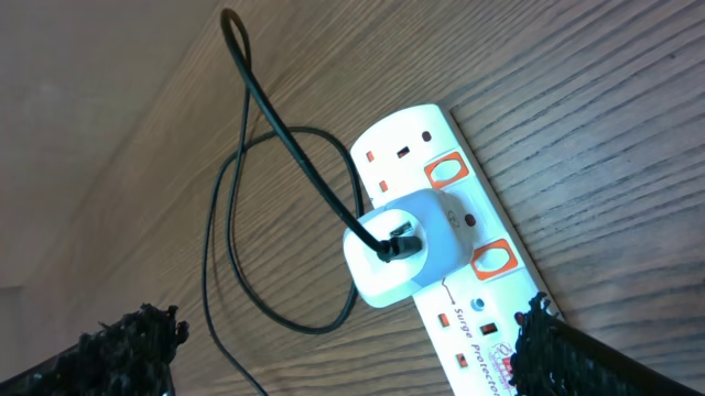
Find out if point (609, 331) is farther than 7 centimeters from the camera
Write 1 for yes and 0 for no. 1
Find out if point (142, 65) is farther than 69 centimeters from the camera
Write 1 for yes and 0 for no. 0
Find out if point (430, 102) is farther than 18 centimeters from the camera
Write 1 for yes and 0 for no. 1
Find out if point (214, 76) is farther than 20 centimeters from the camera
Write 1 for yes and 0 for no. 1
Find out if point (642, 63) is farther than 10 centimeters from the camera
Write 1 for yes and 0 for no. 1
Find out if point (543, 142) is farther than 12 centimeters from the camera
Write 1 for yes and 0 for no. 1
